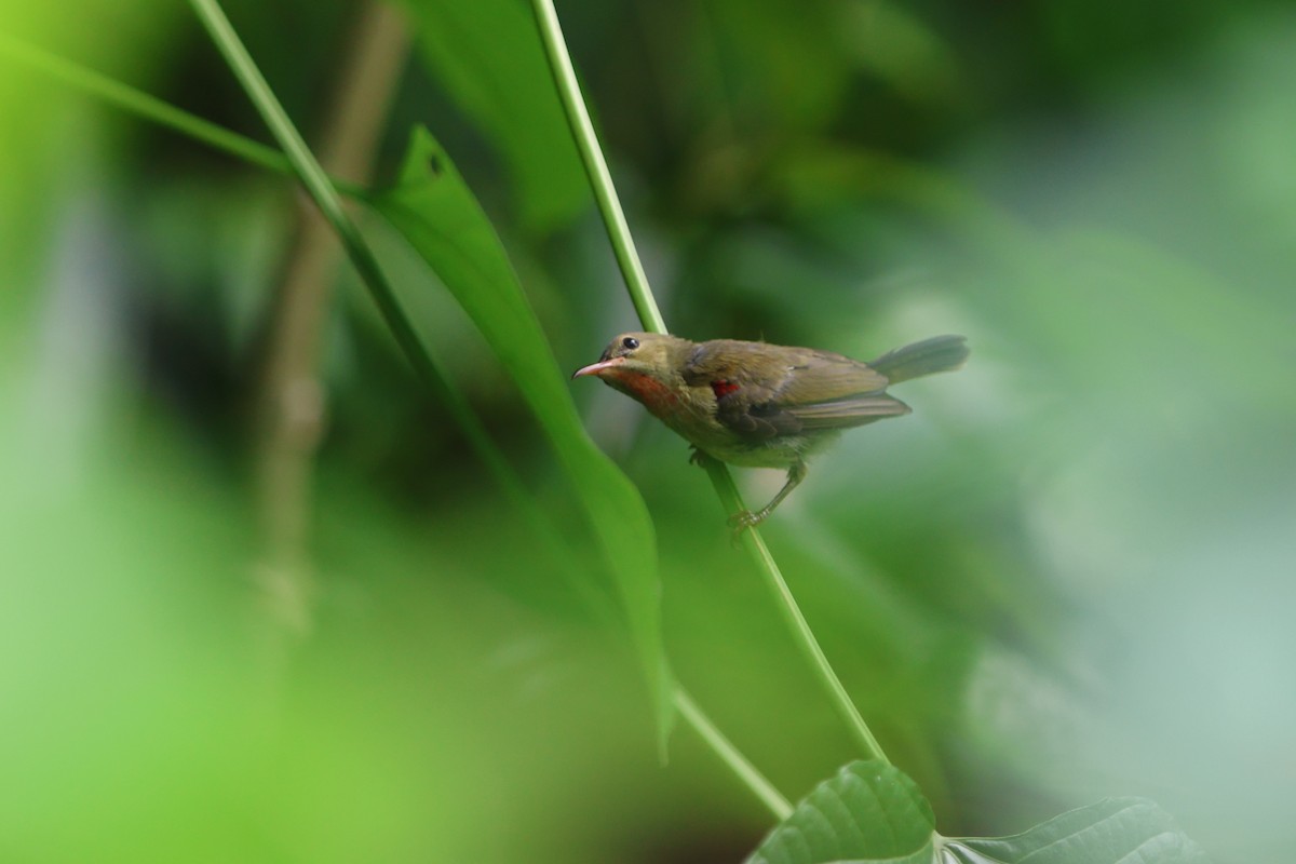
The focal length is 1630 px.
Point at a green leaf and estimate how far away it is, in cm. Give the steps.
Position in the image: (538, 382)
Opposite edges: (414, 134), (667, 729)
Size in the image = sqrt((667 - 414)**2 + (729 - 134)**2) = 647 px
True size ~ 14.1 cm
Distance from the camera = focal length * true size / size in the image = 1630 * 14.1 / 647 = 35.5 cm
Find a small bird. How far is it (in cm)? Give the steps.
Position in the image: (763, 395)
Opposite edges: (571, 376), (957, 368)
Size in the image = sqrt((957 - 571)**2 + (376 - 368)**2) = 386 px
True size ~ 10.6 cm
Distance from the camera = focal length * true size / size in the image = 1630 * 10.6 / 386 = 44.8 cm
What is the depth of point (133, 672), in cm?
26.5
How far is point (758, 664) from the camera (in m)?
0.534
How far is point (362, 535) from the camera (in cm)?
60.1
